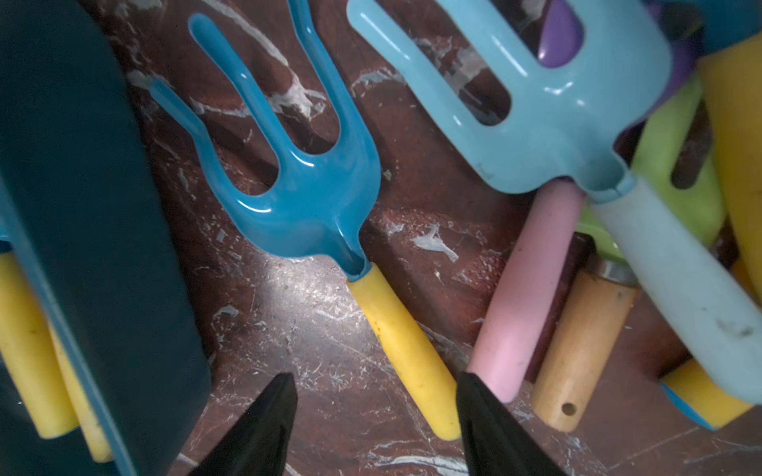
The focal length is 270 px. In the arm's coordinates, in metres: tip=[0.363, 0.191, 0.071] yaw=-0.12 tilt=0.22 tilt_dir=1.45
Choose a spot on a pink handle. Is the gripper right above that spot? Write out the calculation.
Pink handle: pixel (522, 298)
Where the gripper would land: (375, 326)
Error right in the image ≈ 0.065 m
Error up in the image ≈ 0.017 m
Image right, in the arm's axes = (cos(yaw), sin(yaw)) = (cos(-0.12), sin(-0.12)) = (0.993, -0.120)
Image up, in the arm's axes = (-sin(yaw), cos(yaw)) = (0.120, 0.993)
Move = error right * image right + error up * image up = 0.065 * (0.993, -0.120) + 0.017 * (0.120, 0.993) = (0.067, 0.009) m
Goal = tip + move = (0.363, 0.191) + (0.067, 0.009) = (0.430, 0.200) m
Length of the move = sqrt(0.067^2 + 0.009^2) = 0.068 m
Lined up (within 0.02 m)? 0.068 >= 0.02, so no
